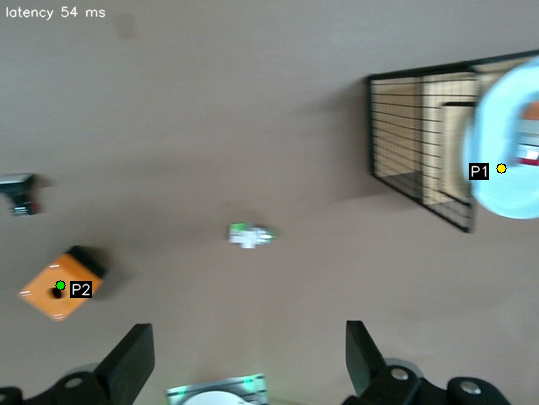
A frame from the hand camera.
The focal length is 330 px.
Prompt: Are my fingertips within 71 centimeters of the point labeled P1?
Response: yes

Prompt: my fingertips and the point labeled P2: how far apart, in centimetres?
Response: 44.0

